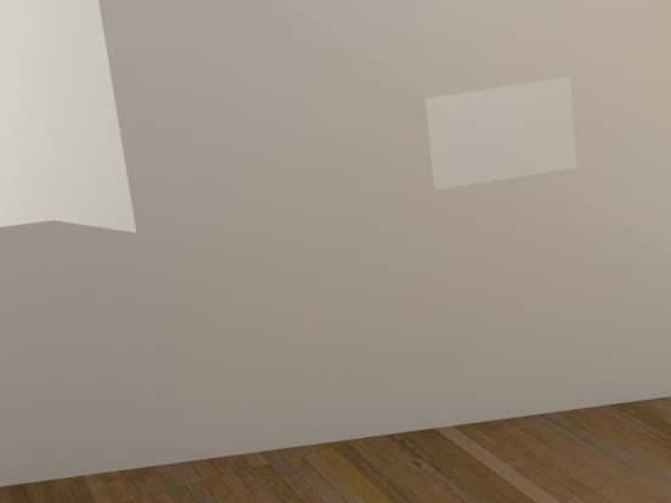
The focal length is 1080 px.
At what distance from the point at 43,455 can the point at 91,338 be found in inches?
17.4

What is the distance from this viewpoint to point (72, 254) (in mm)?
3393

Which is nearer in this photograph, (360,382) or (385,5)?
(385,5)

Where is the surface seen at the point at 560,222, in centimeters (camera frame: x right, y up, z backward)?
(73, 9, -361)

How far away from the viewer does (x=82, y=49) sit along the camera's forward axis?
10.6 ft

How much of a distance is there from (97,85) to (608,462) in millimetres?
1940

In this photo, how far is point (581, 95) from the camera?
3516mm

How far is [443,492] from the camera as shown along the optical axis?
129 inches

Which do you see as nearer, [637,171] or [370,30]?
[370,30]

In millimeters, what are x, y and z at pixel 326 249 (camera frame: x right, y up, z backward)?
(-31, 6, -3516)

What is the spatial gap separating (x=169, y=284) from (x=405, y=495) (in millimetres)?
984

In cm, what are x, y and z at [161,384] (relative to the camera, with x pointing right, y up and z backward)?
(-58, -44, -354)

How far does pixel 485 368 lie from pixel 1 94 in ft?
5.97

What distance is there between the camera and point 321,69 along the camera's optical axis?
11.1 feet

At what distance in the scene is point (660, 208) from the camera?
3.65m

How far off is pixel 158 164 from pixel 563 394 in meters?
1.57

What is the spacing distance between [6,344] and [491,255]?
1611 mm

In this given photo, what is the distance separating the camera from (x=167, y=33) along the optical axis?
10.7 feet

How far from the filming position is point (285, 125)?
3395mm

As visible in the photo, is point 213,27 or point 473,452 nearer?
point 213,27

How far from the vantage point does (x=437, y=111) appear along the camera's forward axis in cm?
346
